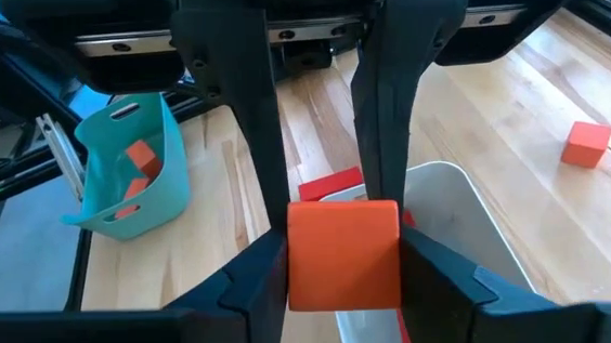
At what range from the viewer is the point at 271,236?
95 mm

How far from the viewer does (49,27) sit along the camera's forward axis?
0.111 m

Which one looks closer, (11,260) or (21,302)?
(21,302)

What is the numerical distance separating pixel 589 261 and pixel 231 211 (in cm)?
37.0

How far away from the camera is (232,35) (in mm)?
111

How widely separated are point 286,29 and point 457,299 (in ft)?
0.338

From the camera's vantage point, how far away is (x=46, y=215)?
181.9 centimetres

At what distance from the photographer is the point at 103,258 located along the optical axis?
1.508 feet

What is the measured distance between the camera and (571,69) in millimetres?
412

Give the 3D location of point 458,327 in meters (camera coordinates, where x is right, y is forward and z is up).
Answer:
(0.028, 0.062, -0.028)

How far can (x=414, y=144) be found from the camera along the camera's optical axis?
1.370ft

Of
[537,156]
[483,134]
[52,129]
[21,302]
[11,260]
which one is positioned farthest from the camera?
[11,260]

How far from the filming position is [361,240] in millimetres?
94

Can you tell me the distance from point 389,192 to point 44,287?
191.4 cm

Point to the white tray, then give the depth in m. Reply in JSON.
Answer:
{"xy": [464, 187], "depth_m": 0.295}

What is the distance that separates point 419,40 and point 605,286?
30.2 centimetres

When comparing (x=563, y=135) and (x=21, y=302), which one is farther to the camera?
(x=21, y=302)

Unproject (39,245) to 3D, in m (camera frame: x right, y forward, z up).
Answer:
(-1.305, 1.704, -0.362)
